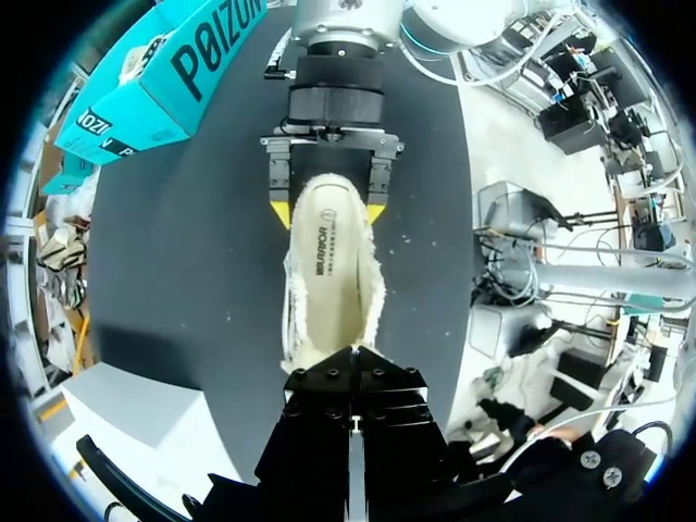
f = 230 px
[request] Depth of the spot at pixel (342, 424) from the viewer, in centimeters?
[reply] approx. 6.2 cm
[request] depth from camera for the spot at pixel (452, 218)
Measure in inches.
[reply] approx. 11.7 in
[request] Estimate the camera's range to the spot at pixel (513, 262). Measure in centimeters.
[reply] approx. 85.6 cm
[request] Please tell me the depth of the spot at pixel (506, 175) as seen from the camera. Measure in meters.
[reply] approx. 1.193 m
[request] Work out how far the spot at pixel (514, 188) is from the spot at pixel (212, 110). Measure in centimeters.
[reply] approx. 110.7 cm
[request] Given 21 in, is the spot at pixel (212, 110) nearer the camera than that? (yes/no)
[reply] yes
